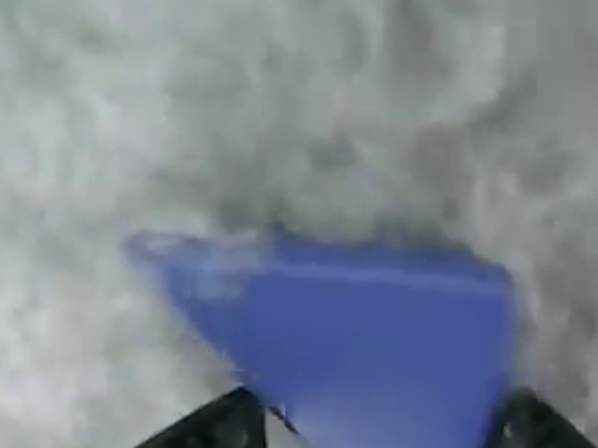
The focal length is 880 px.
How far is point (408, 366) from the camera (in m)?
0.118
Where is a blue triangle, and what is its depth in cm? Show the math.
Location: (368, 336)
Edge pixels: (287, 424), (476, 258)
Size in pixels = sqrt((476 - 287)^2 + (424 - 258)^2) = 252 px
Physical size ≈ 3.5 cm
Distance from the camera = focal length * physical size / size in pixels = 880 * 3.5 / 252 = 12.2 cm
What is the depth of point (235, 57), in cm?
11.1
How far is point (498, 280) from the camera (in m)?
0.117
